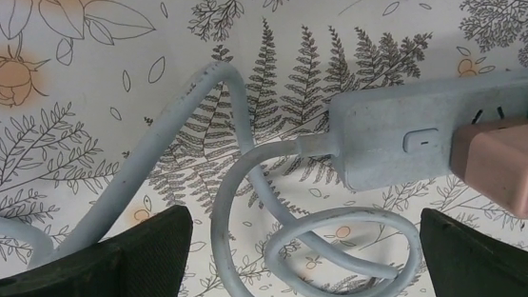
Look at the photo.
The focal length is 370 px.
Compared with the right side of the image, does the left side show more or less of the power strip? less
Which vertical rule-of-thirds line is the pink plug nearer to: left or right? right
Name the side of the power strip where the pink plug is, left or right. right
